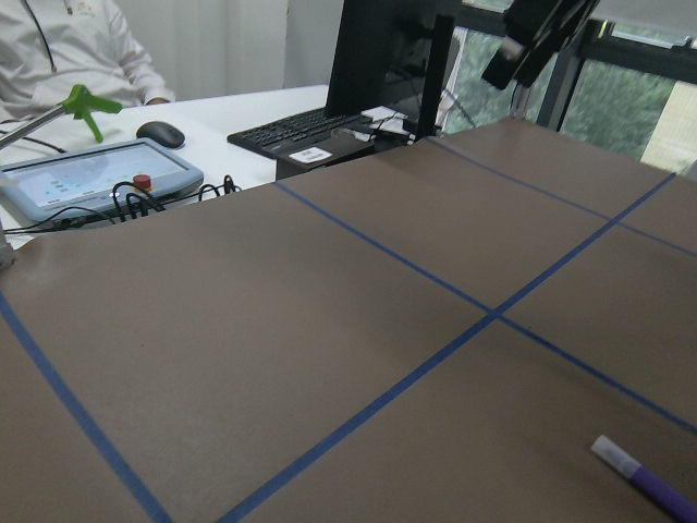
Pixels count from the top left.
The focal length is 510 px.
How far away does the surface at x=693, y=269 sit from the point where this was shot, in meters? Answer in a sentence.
In camera coordinates, the surface at x=693, y=269 has a depth of 0.633 meters.
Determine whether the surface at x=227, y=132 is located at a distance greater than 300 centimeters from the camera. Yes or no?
no
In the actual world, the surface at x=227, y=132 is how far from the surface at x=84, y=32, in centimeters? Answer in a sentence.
The 3D distance between the surface at x=227, y=132 and the surface at x=84, y=32 comes to 43.9 centimeters.
